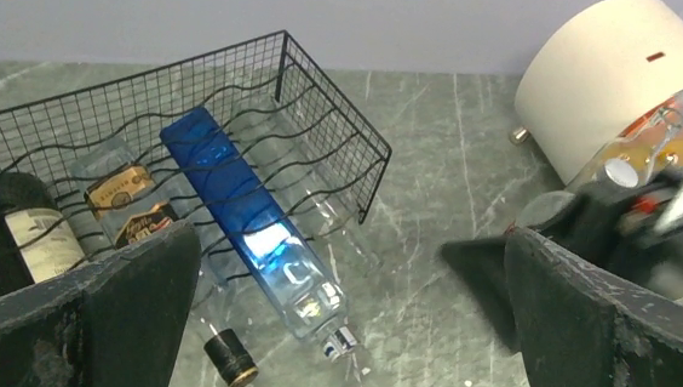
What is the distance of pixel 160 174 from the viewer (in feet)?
1.84

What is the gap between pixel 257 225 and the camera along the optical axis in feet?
1.75

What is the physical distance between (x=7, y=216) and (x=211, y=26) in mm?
350

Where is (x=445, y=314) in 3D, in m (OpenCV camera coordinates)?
(0.119, 0.138, 0.597)

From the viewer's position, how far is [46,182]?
1.850 ft

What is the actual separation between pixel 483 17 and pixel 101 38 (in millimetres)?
538

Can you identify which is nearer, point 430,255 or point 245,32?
point 430,255

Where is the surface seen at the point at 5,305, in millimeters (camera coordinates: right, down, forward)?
(-55, 18, 89)

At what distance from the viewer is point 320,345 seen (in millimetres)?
549

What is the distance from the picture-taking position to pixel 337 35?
0.75 metres

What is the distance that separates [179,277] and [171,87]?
623mm

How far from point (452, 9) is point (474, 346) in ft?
1.54

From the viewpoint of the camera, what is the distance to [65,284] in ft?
0.32

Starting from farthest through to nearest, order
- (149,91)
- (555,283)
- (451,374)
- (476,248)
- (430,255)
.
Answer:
(149,91) → (430,255) → (451,374) → (476,248) → (555,283)

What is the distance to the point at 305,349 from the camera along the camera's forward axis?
54.3 cm

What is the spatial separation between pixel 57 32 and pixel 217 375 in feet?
1.54

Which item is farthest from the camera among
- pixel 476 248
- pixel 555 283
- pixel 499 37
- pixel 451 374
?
pixel 499 37

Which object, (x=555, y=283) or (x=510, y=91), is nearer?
(x=555, y=283)

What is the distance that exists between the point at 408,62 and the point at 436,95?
0.07 metres

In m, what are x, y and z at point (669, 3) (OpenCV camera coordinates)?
(0.545, -0.316, 0.818)

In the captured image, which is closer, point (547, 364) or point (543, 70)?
point (547, 364)

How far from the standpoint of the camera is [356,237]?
2.077ft

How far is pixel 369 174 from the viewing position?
0.69 m
